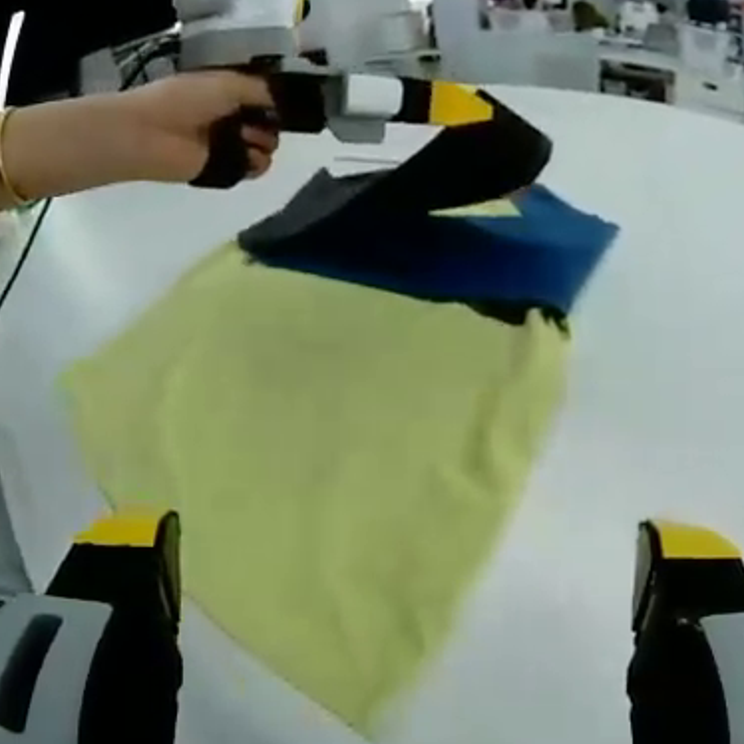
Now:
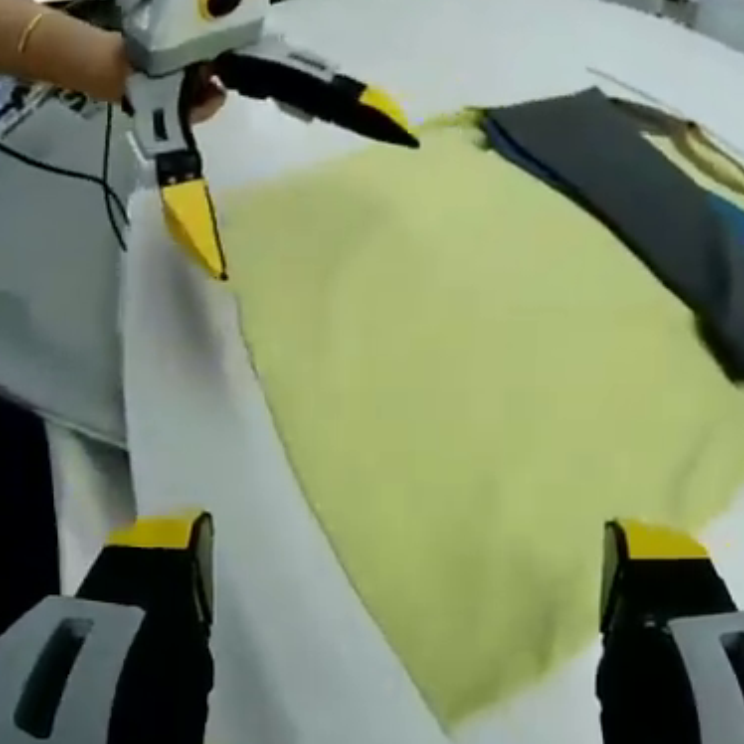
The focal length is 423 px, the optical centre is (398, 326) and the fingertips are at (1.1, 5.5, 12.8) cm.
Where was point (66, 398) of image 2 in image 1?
out of view
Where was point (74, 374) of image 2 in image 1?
out of view
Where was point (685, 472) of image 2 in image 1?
[479, 436]
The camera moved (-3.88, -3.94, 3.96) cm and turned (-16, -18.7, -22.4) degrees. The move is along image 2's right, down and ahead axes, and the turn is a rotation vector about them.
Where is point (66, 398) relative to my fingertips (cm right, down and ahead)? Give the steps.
Match in image 1: out of view, so can't triangulate
Estimated depth ≈ 19.2 cm
Right of the camera ≈ -19.8 cm
Down from the camera ≈ 4.3 cm
From the fingertips = (right, down, depth) − fingertips = (-19.8, 4.3, 19.2) − (1.1, 5.5, 12.8) = (-20.9, -1.2, 6.4) cm
Between the fingers? no
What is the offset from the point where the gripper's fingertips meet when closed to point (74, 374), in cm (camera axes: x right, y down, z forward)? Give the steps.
Match in image 1: out of view, so can't triangulate
Estimated depth ≈ 21.1 cm
Right of the camera ≈ -20.7 cm
Down from the camera ≈ 3.1 cm
From the fingertips = (right, down, depth) − fingertips = (-20.7, 3.1, 21.1) − (1.1, 5.5, 12.8) = (-21.8, -2.4, 8.3) cm
Between the fingers? no
